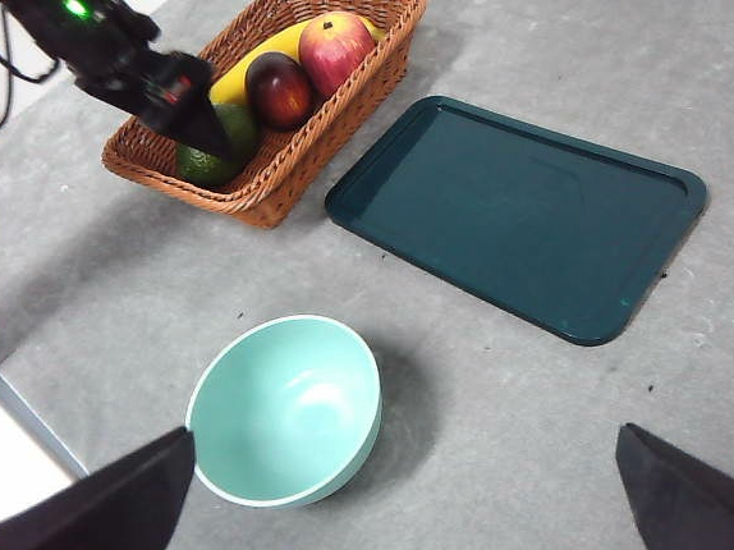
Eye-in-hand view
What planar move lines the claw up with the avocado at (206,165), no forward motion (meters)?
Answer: left 0.171; up 0.004
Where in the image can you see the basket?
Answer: (281,179)
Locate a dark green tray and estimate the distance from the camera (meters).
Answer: (517,211), 0.447 m
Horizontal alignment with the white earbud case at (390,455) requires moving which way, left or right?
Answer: not found
